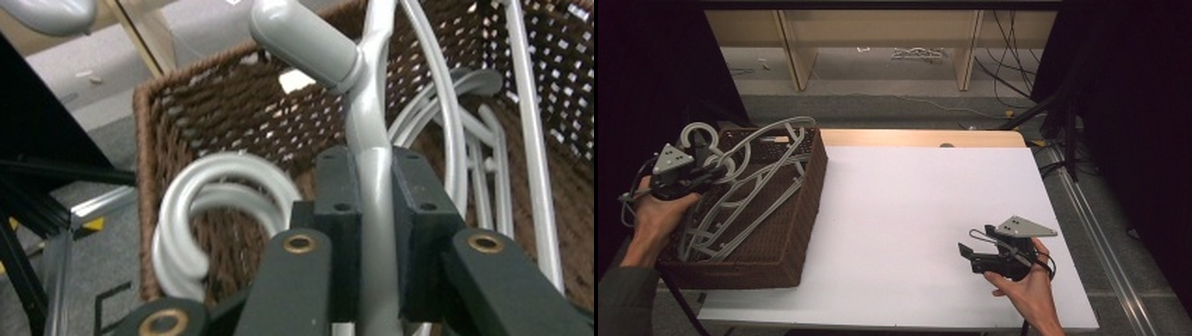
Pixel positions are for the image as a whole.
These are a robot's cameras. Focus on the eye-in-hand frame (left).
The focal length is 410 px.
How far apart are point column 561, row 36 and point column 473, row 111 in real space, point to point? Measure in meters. 0.091 meters
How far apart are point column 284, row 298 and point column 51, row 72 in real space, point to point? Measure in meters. 2.228 meters
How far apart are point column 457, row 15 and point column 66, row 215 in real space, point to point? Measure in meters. 1.332 meters
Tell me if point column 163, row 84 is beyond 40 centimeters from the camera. No
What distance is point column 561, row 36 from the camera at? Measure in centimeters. 22.8 centimeters
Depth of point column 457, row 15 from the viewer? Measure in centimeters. 28.5 centimeters
